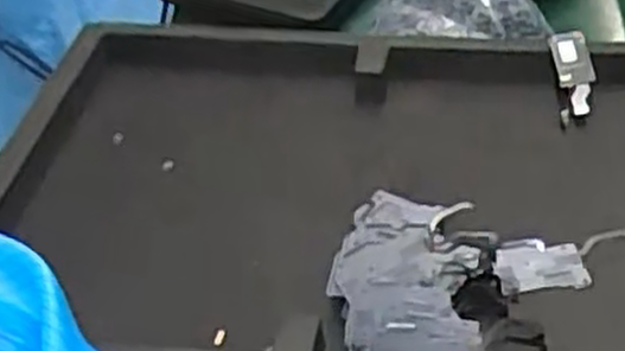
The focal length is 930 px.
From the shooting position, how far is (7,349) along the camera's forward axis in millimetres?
315

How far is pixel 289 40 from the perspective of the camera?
25.53 inches

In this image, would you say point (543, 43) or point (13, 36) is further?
point (13, 36)

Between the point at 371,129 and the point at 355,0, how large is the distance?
6.99 inches

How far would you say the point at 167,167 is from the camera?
593 millimetres

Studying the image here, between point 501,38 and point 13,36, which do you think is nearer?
point 501,38

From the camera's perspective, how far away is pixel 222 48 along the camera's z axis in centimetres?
65.5

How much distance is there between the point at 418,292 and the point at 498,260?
7.3cm

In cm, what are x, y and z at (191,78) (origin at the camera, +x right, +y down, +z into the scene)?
(-8.3, -6.6, 65.8)

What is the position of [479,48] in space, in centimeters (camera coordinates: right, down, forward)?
(11.3, -8.6, 62.8)

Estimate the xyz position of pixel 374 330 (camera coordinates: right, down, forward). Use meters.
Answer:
(0.031, 0.078, 0.468)

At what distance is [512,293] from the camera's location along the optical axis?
19.57 inches

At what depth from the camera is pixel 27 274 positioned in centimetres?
34.2

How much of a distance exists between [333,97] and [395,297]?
0.213 meters

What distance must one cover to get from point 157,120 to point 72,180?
0.239ft

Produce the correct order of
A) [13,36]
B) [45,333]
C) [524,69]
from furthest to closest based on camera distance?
[13,36]
[524,69]
[45,333]

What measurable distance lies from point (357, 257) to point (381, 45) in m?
0.198

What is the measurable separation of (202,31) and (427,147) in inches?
7.17

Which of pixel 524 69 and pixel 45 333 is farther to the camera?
pixel 524 69

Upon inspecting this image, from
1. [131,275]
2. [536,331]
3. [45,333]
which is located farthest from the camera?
[131,275]

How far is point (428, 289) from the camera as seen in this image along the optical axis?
1.532ft

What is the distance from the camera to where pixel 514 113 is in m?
0.601

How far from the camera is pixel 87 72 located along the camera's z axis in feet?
2.114
